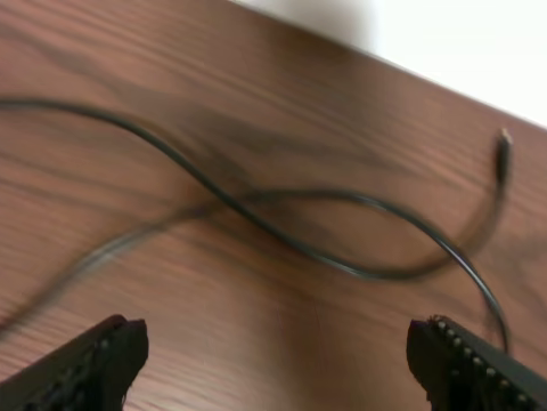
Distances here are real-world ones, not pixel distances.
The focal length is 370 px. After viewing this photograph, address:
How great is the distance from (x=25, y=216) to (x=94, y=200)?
0.04m

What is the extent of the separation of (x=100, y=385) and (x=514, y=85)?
26.2cm

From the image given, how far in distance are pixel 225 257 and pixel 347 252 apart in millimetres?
71

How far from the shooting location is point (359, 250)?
218mm

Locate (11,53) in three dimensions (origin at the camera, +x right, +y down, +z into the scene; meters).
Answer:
(-0.156, -0.091, 0.221)

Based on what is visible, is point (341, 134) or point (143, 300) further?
point (341, 134)

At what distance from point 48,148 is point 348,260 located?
184 millimetres

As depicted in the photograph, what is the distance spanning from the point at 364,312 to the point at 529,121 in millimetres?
174

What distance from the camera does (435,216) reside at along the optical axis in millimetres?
227

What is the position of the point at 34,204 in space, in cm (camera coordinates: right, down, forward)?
(-13.2, 0.0, 20.5)

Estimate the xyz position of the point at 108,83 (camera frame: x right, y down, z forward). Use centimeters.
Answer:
(-9.9, -7.3, 22.3)

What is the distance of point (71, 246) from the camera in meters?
0.20

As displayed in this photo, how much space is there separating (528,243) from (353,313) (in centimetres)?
12.2

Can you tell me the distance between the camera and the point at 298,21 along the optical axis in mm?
239

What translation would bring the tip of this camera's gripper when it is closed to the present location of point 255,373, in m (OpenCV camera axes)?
(-0.010, 0.057, 0.104)

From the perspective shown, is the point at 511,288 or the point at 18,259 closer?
the point at 18,259

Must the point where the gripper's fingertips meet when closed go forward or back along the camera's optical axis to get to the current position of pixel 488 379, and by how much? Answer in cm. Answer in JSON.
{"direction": "back", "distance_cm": 2.8}

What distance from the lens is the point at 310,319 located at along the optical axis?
208mm

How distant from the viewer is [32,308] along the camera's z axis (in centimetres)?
19.5

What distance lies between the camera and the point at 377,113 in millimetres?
237

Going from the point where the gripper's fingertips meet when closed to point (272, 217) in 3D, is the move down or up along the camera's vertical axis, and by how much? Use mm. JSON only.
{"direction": "up", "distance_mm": 27}

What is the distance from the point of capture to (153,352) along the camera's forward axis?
19.6cm

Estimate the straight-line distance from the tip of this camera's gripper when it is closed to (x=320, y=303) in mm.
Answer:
119

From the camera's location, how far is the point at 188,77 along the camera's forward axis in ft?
0.75
